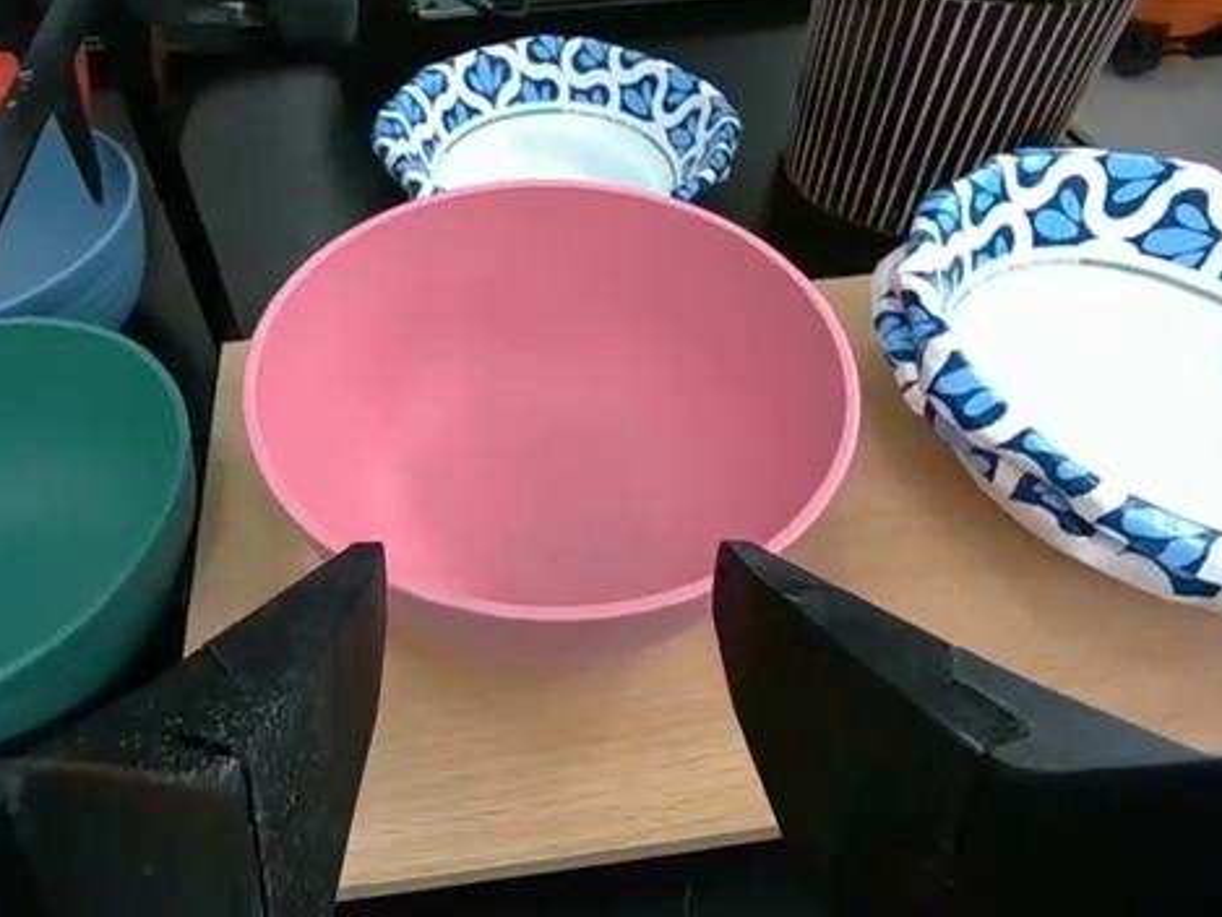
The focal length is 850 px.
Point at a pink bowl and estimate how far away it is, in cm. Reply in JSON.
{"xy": [556, 386], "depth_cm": 27.2}
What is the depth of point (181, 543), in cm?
25.4
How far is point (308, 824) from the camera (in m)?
0.073
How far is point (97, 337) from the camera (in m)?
0.282
